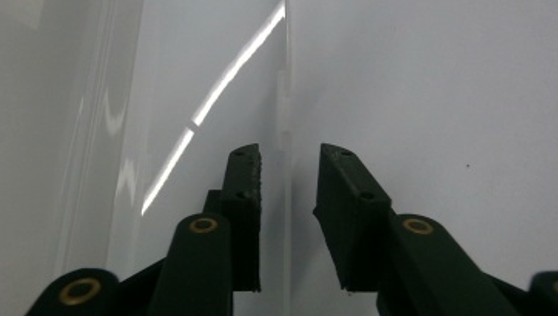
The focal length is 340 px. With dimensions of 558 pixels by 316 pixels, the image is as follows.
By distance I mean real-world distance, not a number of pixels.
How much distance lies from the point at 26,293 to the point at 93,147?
59mm

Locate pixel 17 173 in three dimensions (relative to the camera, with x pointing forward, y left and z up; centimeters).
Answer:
(14.0, 11.5, -0.7)

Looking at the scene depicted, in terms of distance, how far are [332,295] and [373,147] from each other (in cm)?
5.6

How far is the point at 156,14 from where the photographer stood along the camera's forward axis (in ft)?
0.502

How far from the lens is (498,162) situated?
0.124 metres

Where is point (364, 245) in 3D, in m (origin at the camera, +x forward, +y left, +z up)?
(0.075, -0.019, -0.019)

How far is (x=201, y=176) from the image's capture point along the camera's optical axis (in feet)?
0.434

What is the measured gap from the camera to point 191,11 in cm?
15.2

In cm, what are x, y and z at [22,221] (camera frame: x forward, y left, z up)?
(13.0, 10.5, -2.6)

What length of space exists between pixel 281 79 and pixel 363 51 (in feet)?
0.117

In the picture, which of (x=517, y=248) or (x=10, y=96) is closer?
(x=517, y=248)

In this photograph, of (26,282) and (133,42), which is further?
(133,42)

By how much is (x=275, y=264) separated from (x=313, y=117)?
58 mm

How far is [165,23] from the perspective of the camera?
0.151 meters

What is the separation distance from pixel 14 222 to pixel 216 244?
0.121 m

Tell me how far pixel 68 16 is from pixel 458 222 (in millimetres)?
195

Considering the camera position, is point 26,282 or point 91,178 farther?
point 91,178

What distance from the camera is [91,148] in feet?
0.457

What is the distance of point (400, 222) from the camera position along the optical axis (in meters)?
0.071

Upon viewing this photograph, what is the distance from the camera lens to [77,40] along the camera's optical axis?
0.154 metres

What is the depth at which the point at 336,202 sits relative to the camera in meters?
0.085
